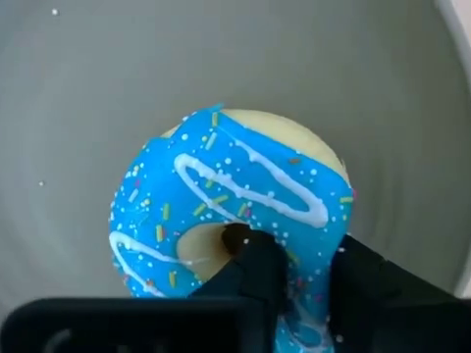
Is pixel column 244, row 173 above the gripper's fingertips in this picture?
yes

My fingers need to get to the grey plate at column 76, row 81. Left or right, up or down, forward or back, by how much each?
left: 0.076 m, then up: 0.049 m, then forward: 0.017 m

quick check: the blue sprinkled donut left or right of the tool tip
left

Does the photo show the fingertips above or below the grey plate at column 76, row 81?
below

